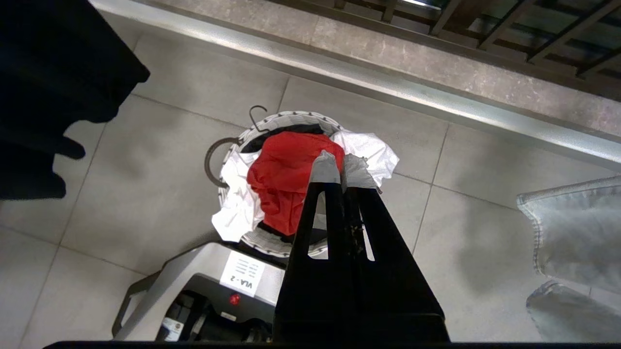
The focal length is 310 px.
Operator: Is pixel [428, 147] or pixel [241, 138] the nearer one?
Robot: Pixel [241, 138] is closer.
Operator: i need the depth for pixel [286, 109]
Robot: Somewhere near 44.4in.
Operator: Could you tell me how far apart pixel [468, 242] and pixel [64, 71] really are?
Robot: Roughly 46.0in in a straight line.
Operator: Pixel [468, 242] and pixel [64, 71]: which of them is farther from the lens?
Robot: It's pixel [468, 242].
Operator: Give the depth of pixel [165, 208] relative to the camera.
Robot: 43.9in.
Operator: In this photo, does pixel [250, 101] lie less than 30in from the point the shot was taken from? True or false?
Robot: False
